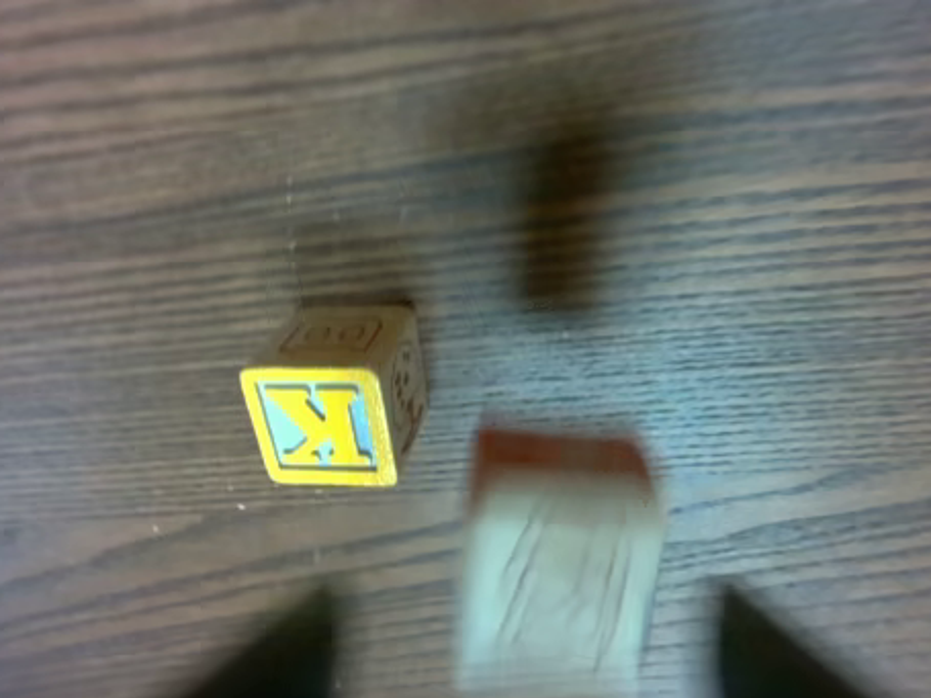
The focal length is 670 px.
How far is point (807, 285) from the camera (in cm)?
14.4
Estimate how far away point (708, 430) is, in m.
0.165
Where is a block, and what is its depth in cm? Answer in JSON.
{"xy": [334, 381], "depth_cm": 13.2}
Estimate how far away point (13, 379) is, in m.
0.179
